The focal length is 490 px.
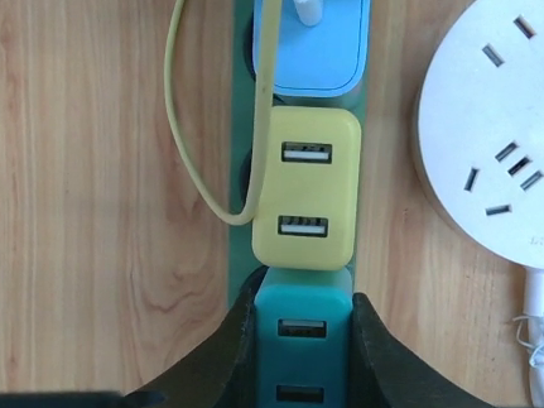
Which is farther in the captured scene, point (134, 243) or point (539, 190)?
point (134, 243)

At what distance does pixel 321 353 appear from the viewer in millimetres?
117

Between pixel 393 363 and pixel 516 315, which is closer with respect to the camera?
pixel 393 363

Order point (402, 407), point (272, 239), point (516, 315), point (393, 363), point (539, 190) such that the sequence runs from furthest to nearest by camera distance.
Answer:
1. point (516, 315)
2. point (539, 190)
3. point (272, 239)
4. point (393, 363)
5. point (402, 407)

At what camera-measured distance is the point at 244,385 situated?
0.09 meters

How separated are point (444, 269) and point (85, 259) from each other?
0.506 ft

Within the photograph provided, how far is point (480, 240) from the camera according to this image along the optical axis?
160 millimetres

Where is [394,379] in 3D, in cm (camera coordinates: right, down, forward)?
(2.1, 3.1, 8.3)

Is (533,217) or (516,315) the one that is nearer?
(533,217)

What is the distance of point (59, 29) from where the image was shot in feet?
0.72

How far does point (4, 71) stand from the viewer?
226 mm

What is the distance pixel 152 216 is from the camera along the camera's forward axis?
0.705 ft

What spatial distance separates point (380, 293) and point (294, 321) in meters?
0.09

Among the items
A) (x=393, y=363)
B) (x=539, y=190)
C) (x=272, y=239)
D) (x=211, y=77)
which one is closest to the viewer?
(x=393, y=363)

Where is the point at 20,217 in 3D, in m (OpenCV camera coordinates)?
(-0.112, 0.007, 0.228)

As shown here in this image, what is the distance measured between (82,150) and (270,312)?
139 millimetres

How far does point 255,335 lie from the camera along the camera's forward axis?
4.62 inches

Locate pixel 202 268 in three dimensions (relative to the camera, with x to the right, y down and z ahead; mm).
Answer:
(-29, 28, 211)

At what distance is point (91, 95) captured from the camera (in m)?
0.22

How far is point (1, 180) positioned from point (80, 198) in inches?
1.51

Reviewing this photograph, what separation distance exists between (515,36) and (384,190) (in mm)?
70

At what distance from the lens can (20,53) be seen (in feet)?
0.73

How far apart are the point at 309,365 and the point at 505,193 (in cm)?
9.0
